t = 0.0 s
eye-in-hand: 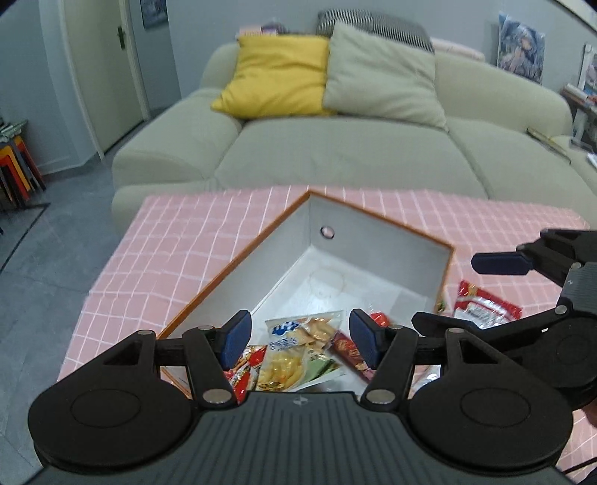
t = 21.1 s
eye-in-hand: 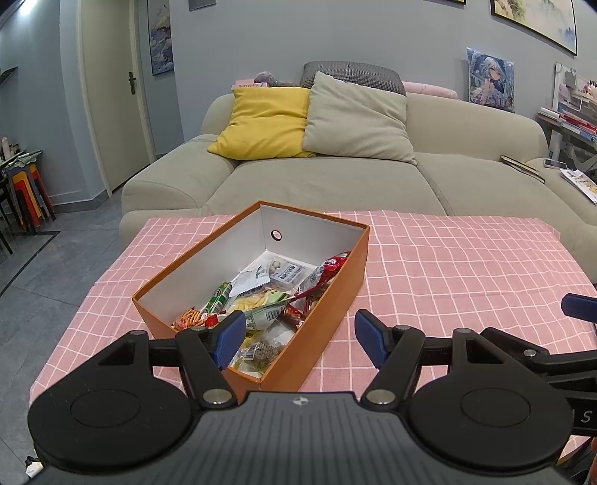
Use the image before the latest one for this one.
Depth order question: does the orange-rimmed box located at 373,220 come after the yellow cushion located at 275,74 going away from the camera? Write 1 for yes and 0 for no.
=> 0
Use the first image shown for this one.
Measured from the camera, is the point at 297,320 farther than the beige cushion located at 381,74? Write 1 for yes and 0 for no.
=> 0
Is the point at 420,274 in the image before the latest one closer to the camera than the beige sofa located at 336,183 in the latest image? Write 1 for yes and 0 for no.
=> 1
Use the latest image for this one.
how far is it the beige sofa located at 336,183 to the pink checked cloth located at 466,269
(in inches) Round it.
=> 18in
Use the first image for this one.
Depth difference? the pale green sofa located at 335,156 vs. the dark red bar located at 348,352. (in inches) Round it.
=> 13in
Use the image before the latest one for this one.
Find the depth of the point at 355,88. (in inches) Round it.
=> 30in
